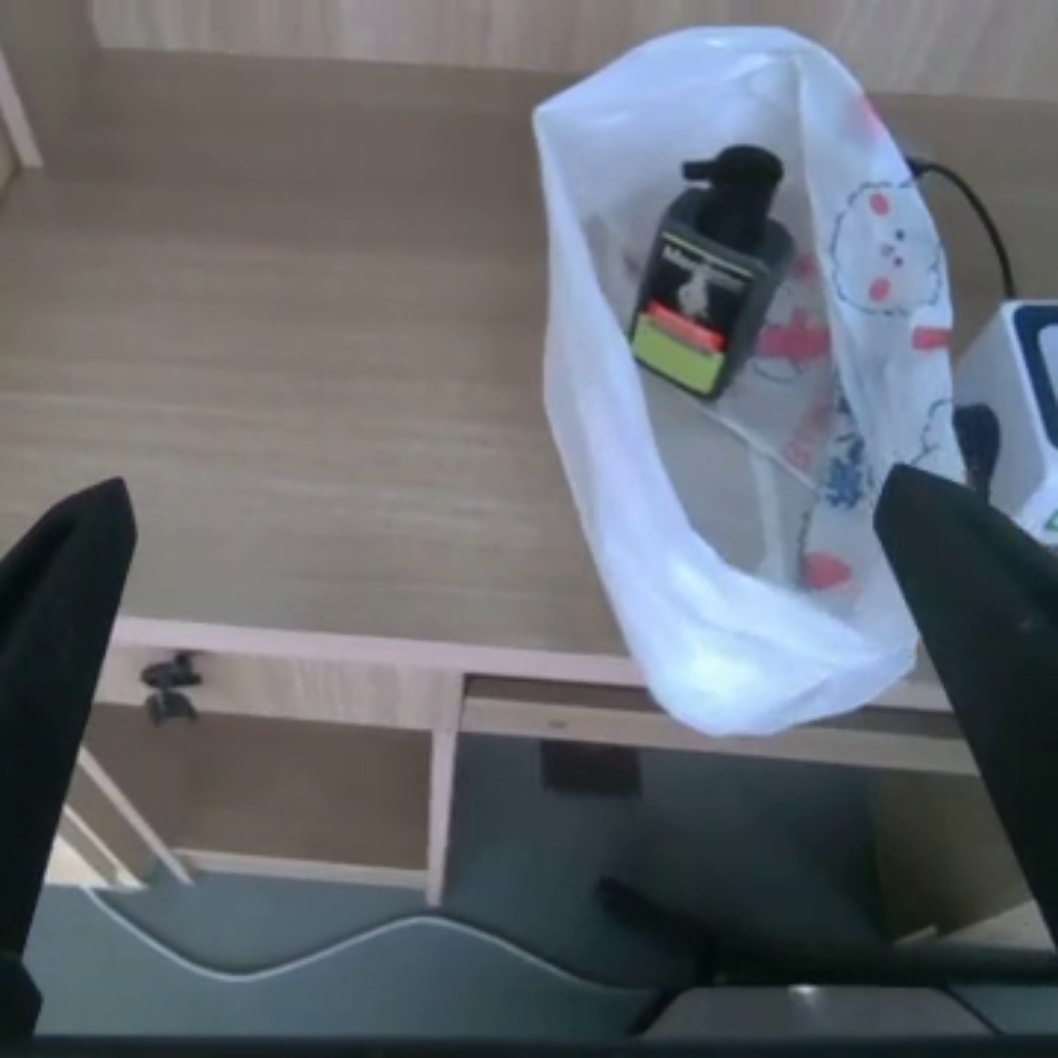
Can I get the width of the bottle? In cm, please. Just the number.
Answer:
5.9
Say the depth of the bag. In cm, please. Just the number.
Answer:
48.4
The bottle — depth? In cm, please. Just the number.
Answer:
44.5
